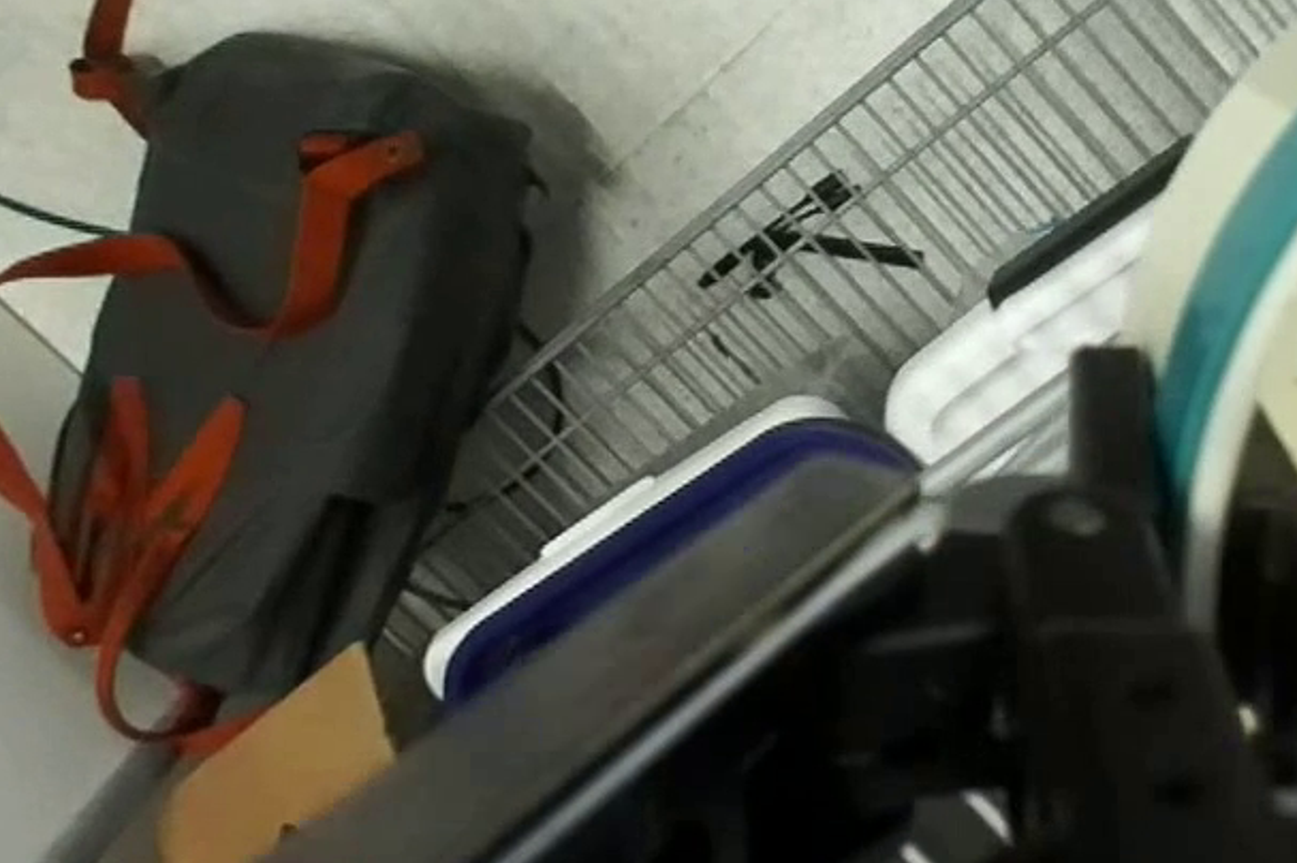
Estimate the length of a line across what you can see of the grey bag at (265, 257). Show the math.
Actual size: about 38.2 cm
Opposite edges: (88, 648), (362, 45)
Apparent size = sqrt((362 - 88)^2 + (648 - 45)^2) = 662 px
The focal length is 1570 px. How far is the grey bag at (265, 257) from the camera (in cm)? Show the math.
Distance = focal length * actual size / apparent size = 1570 * 38.2 / 662 = 90.6 cm
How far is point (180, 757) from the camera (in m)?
1.001
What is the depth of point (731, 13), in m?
1.004
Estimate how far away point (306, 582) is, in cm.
90.3
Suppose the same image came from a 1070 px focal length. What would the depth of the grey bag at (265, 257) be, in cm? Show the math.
Distance = focal length * actual size / apparent size = 1070 * 38.2 / 662 = 61.7 cm
